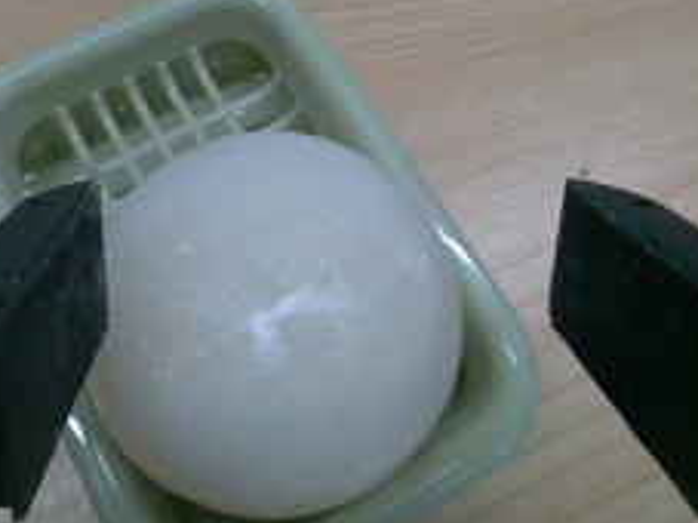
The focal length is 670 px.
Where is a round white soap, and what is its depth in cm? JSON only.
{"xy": [275, 373], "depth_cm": 10.2}
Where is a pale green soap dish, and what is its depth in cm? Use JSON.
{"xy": [210, 66], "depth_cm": 16.2}
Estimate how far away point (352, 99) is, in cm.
14.6
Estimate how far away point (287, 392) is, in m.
0.101
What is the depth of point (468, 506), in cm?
14.2
